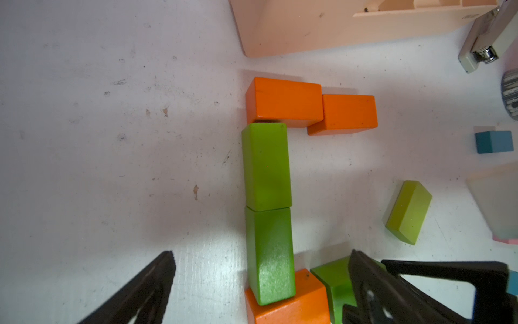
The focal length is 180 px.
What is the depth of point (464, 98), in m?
0.262
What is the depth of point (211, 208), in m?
0.143
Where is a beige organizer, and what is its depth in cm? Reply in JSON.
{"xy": [279, 26], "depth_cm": 12.7}
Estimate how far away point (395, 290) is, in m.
0.066
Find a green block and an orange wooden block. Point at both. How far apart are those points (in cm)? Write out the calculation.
Green block: at (263, 136), depth ≈ 13.1 cm
Orange wooden block: at (349, 111), depth ≈ 15.7 cm
Difference across the image ≈ 7.9 cm
Depth difference = 15.7 - 13.1 = 2.6 cm
Distance = sqrt(difference across the image^2 + depth difference^2) = sqrt(7.9^2 + 2.6^2) = 8.3 cm
